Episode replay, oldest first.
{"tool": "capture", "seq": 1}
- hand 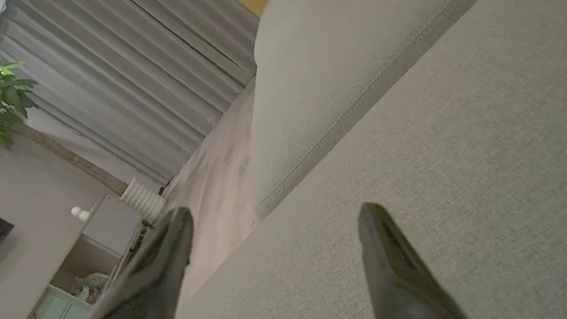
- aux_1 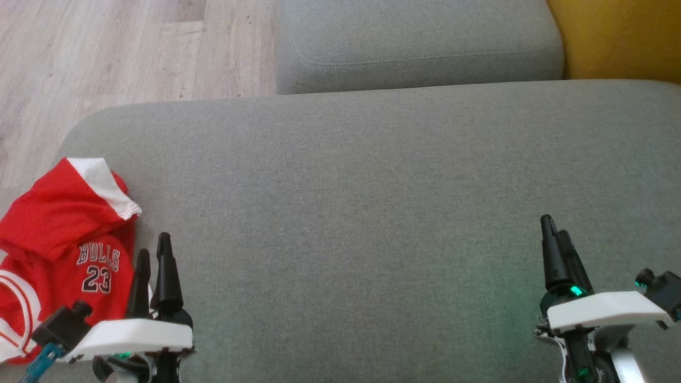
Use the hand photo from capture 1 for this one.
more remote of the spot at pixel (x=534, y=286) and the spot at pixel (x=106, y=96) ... The spot at pixel (x=106, y=96)
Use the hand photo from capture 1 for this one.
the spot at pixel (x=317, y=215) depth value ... 370 millimetres
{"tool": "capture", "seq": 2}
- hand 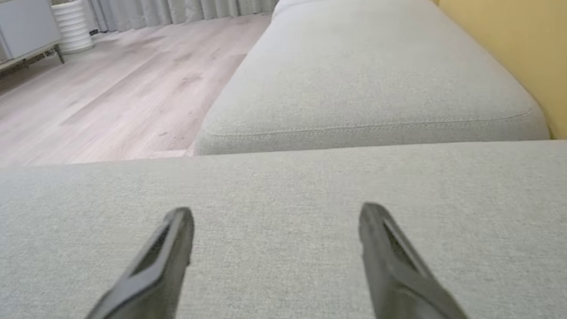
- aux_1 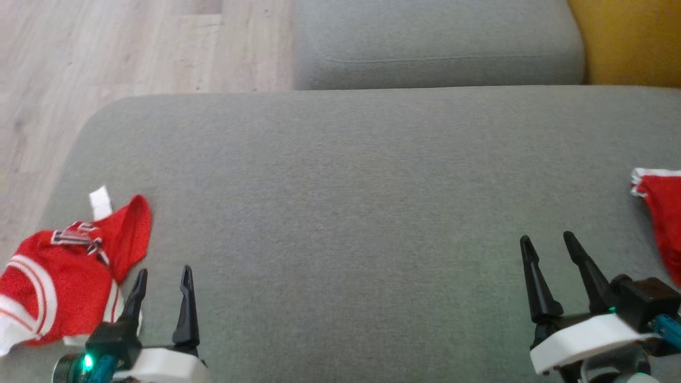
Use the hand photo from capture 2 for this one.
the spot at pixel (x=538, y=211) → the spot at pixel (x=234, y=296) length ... 251 millimetres
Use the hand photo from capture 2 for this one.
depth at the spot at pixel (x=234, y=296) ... 285 millimetres
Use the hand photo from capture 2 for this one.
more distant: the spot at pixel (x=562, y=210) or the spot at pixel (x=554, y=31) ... The spot at pixel (x=554, y=31)
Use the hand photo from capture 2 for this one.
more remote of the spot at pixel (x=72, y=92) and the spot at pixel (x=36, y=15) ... The spot at pixel (x=36, y=15)
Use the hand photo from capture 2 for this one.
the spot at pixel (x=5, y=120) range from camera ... 2000 millimetres
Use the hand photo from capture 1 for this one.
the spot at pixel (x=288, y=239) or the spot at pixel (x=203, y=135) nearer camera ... The spot at pixel (x=288, y=239)
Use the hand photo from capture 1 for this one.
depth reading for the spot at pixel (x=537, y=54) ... 265 millimetres
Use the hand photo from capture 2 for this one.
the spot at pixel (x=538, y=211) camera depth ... 333 millimetres
